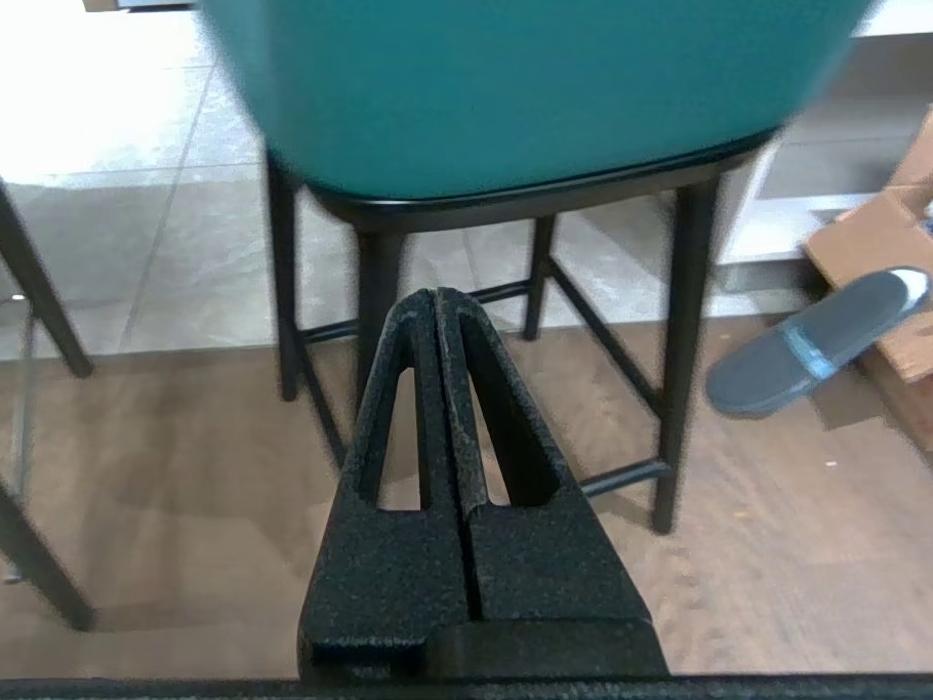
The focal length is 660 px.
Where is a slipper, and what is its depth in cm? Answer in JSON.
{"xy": [816, 337], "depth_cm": 87.1}
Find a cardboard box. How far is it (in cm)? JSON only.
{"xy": [914, 259], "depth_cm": 85.4}
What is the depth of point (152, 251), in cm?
124.9
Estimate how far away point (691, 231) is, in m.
0.538
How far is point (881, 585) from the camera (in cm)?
76.1
